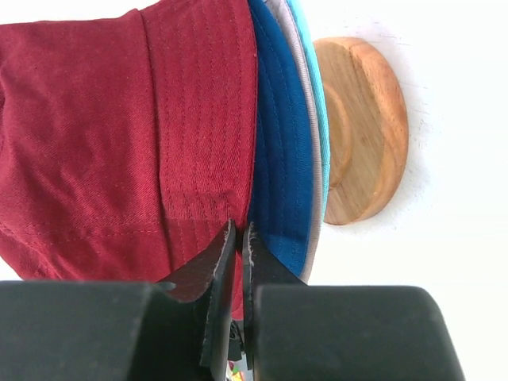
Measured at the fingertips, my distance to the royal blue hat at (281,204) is 0.026 metres.
